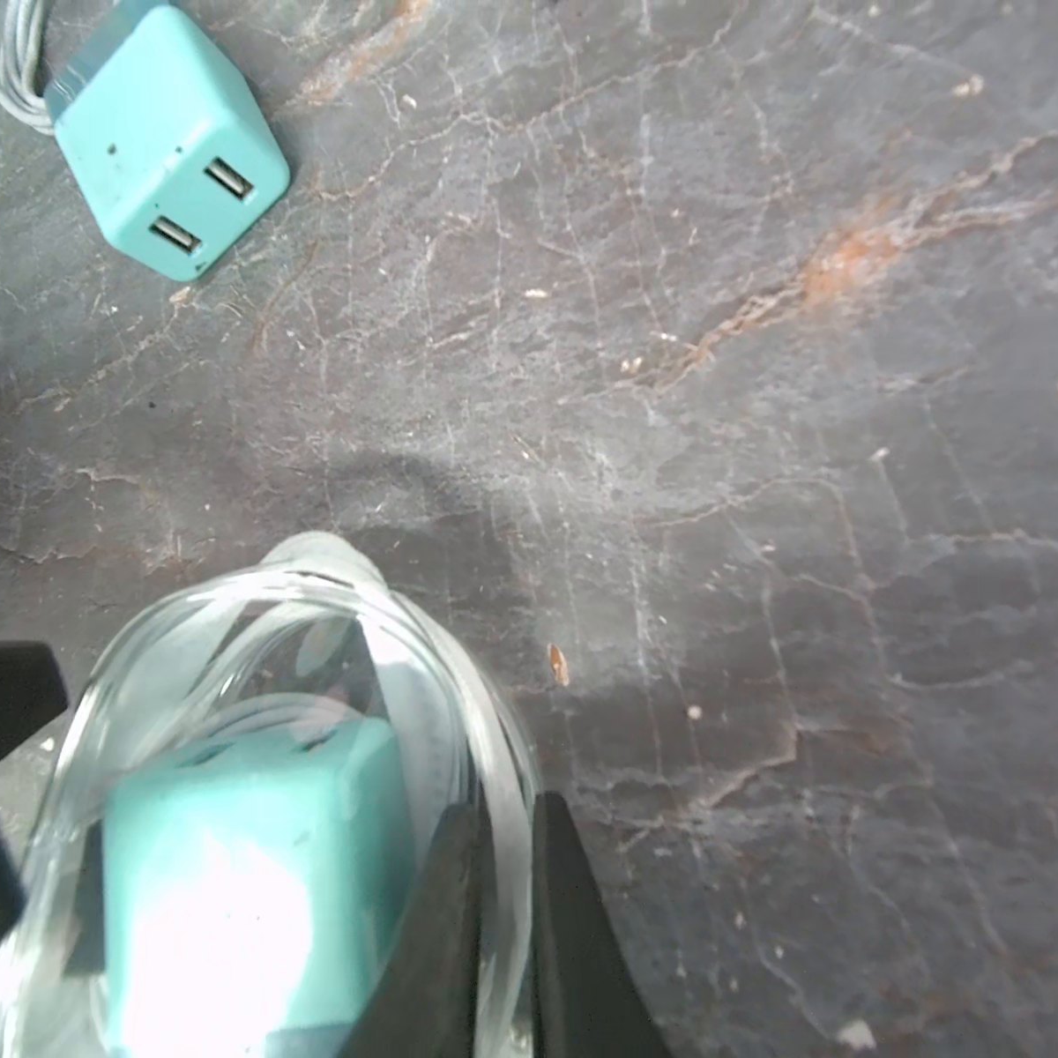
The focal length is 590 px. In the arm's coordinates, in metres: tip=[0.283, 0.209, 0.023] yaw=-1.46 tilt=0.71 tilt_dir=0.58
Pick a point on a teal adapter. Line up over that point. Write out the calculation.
Teal adapter: pixel (162, 130)
Where the gripper would land: (519, 831)
Error right in the image ~ -0.072 m
Error up in the image ~ 0.129 m
Image right, in the arm's axes = (cos(yaw), sin(yaw)) = (cos(-1.46), sin(-1.46)) = (0.111, -0.994)
Image up, in the arm's axes = (-sin(yaw), cos(yaw)) = (0.994, 0.111)
Move = error right * image right + error up * image up = -0.072 * (0.111, -0.994) + 0.129 * (0.994, 0.111) = (0.120, 0.086) m
Goal = tip + move = (0.283, 0.209) + (0.120, 0.086) = (0.403, 0.295) m
Length of the move = sqrt(0.120**2 + 0.086**2) = 0.148 m
Lined up to begin with (within 0.02 m)? 0.148 >= 0.02, so no
